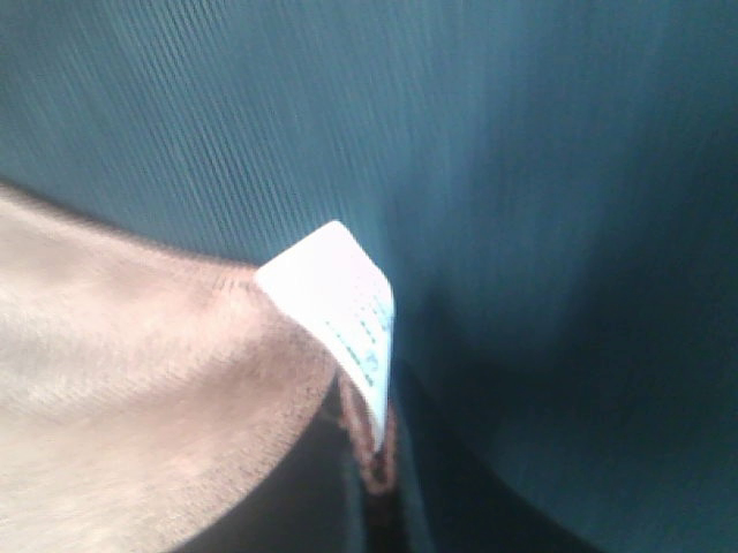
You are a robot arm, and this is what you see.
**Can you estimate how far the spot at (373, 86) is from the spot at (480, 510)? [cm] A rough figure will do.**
They're about 8 cm apart.

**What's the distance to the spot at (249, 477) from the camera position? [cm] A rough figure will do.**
Close to 13 cm.

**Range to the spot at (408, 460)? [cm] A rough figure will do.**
Looks like 8 cm.

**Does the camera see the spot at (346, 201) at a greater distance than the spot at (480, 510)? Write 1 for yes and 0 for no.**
1

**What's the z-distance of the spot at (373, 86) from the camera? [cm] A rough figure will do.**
Roughly 12 cm from the viewpoint.

